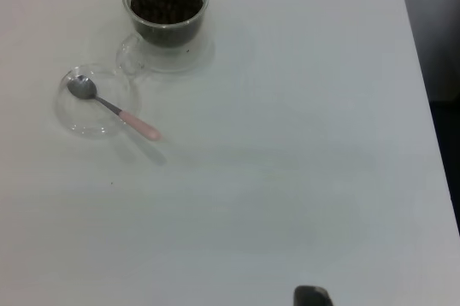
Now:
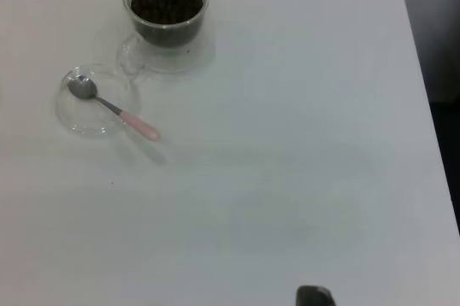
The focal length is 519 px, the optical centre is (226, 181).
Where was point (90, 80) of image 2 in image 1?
[89, 80]
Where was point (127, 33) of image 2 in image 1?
[127, 33]
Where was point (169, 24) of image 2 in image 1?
[169, 24]
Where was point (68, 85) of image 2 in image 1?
[68, 85]
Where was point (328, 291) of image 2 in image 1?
[326, 291]
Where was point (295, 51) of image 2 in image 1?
[295, 51]
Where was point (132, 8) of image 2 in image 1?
[131, 7]
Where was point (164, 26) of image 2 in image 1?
[164, 26]
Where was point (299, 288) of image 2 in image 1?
[297, 288]
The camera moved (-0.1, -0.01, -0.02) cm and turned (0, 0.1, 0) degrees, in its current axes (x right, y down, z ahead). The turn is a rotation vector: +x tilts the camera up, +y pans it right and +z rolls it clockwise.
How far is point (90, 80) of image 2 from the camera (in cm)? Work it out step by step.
Match in image 1: (89, 80)
Lens distortion: small
Corrected for the turn = (89, 80) rotated by (0, -0.1, 0) degrees = (88, 80)
Parallax in x = 88 - 90 = -2 px, too small to triangulate
Depth ≈ 56.0 cm
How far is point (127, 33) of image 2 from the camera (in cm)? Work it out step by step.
Match in image 1: (127, 33)
Lens distortion: small
Corrected for the turn = (127, 33) rotated by (0, -0.1, 0) degrees = (126, 33)
Parallax in x = 126 - 127 = -1 px, too small to triangulate
Depth ≈ 59.9 cm
